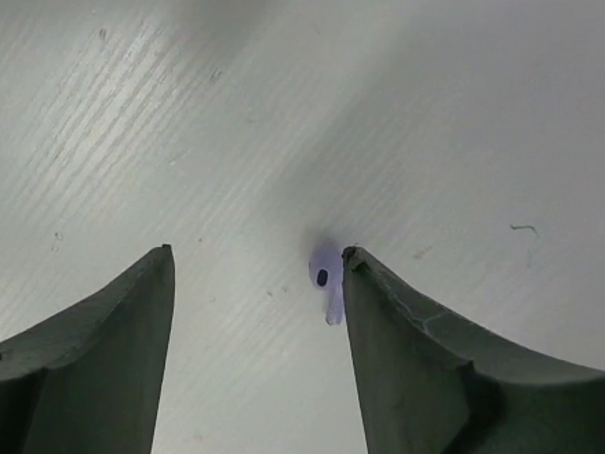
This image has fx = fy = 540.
(1) For this image, determine the depth of point (72, 295).
Solution: Point (72, 295) sits about 216 millimeters away.
(2) For this image, determine the depth of point (331, 327).
Solution: Point (331, 327) sits about 218 millimeters away.
(3) For this image, determine the depth of point (233, 326).
Solution: Point (233, 326) sits about 219 millimeters away.
(4) For this image, determine the depth of point (325, 352).
Solution: Point (325, 352) sits about 222 millimeters away.
(5) For this image, determine the depth of point (538, 127).
Solution: Point (538, 127) sits about 190 millimeters away.
(6) For this image, determine the depth of point (207, 399).
Solution: Point (207, 399) sits about 231 millimeters away.
